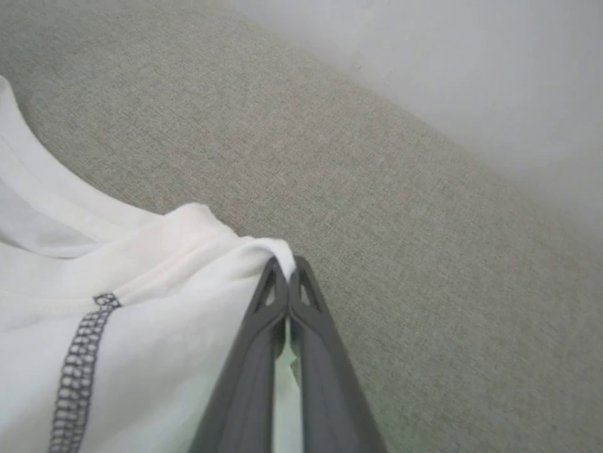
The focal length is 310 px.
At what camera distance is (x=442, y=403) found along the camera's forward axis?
13.4 cm

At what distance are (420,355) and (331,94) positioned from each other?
0.562 feet

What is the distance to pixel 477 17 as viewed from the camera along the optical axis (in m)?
0.247

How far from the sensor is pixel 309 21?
0.332m

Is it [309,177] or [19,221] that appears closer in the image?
[19,221]

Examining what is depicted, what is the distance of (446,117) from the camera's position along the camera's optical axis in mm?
324

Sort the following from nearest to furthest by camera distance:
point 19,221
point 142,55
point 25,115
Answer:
point 19,221 < point 25,115 < point 142,55

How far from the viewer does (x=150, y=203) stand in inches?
5.51

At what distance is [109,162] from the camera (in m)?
0.144

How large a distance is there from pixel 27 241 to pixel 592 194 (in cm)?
42.8

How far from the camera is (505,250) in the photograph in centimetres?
18.5

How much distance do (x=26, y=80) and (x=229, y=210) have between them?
0.134 metres

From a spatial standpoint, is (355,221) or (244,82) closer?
(355,221)

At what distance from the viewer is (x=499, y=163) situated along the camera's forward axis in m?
0.326

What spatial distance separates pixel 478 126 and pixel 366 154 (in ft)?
0.622

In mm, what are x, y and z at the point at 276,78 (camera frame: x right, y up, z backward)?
(-17, 100, -208)

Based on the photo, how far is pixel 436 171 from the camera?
20.4 cm

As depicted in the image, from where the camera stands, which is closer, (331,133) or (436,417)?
(436,417)

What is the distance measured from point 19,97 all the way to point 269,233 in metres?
0.148

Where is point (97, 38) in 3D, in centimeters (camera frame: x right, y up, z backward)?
(-12.8, 11.8, -18.3)

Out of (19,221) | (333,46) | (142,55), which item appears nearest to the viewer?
(19,221)

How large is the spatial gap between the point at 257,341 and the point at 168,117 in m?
0.144

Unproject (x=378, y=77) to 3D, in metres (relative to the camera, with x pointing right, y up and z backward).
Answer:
(0.082, 0.161, -0.334)
